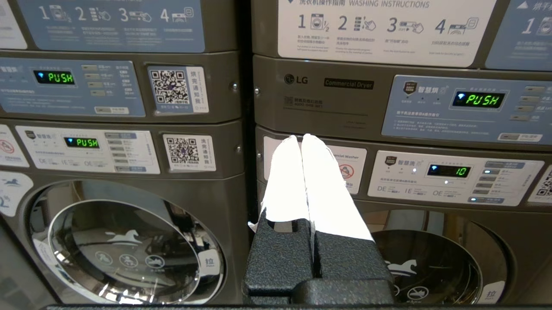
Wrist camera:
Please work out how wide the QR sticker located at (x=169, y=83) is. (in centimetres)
6.4
